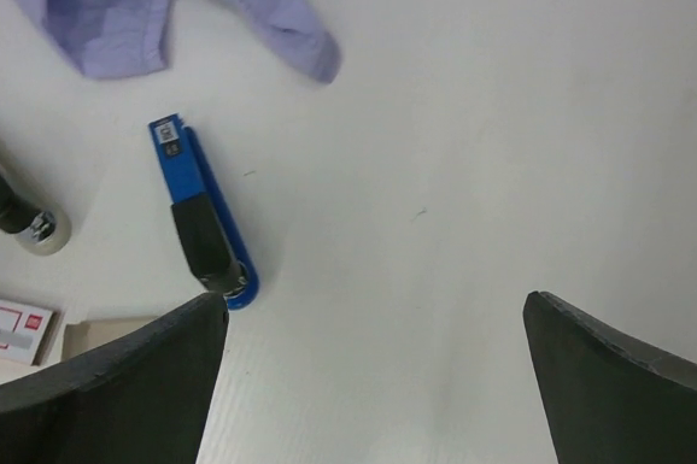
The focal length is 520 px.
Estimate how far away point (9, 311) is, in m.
0.364
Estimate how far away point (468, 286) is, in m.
0.382
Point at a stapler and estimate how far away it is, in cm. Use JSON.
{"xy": [217, 256], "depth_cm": 33.2}
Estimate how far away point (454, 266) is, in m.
0.386
